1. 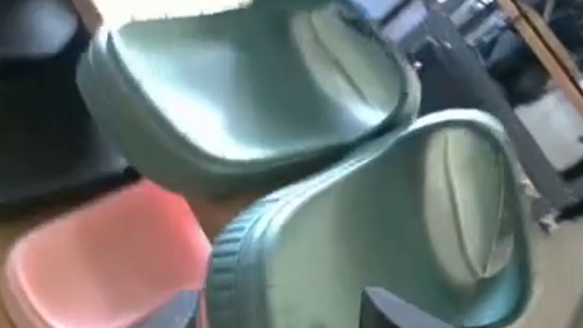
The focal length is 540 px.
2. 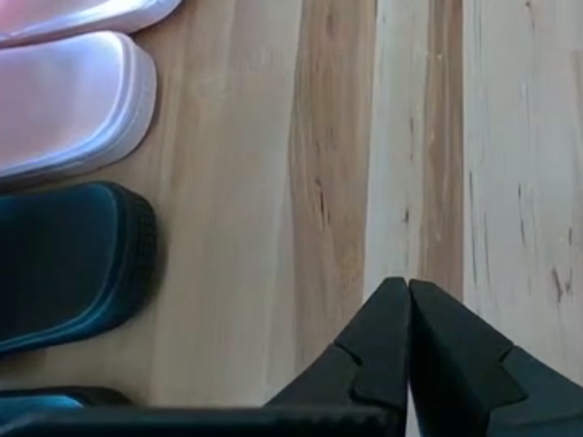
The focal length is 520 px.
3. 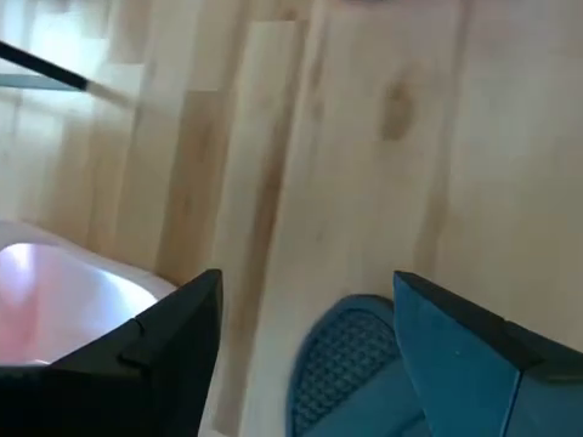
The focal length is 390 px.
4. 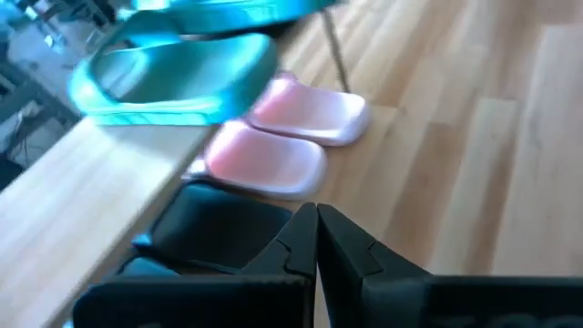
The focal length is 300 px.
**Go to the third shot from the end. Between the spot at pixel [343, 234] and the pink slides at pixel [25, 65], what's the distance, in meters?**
0.232 m.

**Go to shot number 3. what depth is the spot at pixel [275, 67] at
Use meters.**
0.260 m.

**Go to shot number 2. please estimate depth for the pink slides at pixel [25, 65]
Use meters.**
0.341 m.

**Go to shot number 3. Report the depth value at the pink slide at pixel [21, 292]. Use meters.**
0.333 m.

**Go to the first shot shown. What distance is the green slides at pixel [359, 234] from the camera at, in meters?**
0.233 m.

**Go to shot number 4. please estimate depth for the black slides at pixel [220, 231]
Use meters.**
0.326 m.

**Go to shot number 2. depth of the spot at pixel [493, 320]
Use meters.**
0.202 m.

